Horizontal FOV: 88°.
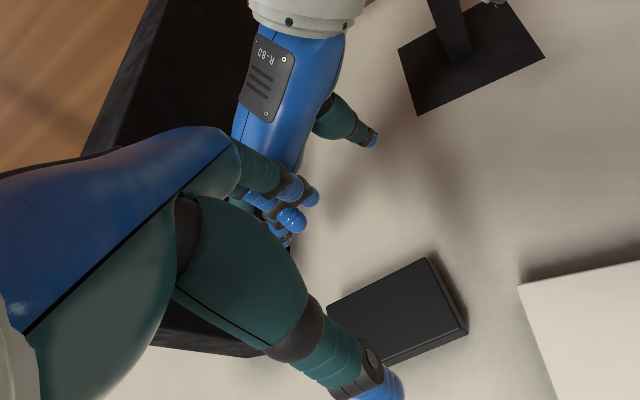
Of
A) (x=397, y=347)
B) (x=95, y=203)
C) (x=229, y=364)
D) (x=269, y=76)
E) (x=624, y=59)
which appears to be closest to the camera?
(x=95, y=203)

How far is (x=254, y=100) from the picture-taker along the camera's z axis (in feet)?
0.63

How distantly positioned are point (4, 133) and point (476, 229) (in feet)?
3.02

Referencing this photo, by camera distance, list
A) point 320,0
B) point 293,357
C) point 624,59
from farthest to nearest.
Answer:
point 624,59
point 320,0
point 293,357

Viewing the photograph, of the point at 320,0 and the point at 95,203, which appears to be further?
the point at 320,0

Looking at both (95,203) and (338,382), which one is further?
(338,382)

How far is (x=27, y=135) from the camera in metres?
0.71

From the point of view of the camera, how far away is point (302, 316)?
0.10m

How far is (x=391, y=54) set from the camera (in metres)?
0.44

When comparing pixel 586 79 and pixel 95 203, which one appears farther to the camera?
pixel 586 79

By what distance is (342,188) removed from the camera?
38.5 centimetres

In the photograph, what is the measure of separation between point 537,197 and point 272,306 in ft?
0.84

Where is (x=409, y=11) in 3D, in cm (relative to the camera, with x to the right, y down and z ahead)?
(12.3, -25.9, 45.9)

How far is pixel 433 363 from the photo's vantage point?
25.5 centimetres

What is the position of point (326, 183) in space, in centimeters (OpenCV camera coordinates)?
(0.8, -2.0, 40.2)

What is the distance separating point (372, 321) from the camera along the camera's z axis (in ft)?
0.88

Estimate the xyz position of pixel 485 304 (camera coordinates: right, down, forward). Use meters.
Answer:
(0.125, 0.079, 0.253)

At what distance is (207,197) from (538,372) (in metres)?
0.24

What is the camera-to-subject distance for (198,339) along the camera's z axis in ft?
0.86

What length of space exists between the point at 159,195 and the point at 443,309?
22.5 centimetres

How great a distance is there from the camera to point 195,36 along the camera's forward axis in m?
0.37

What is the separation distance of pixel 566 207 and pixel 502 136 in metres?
0.09

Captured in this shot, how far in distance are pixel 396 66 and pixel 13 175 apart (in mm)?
426
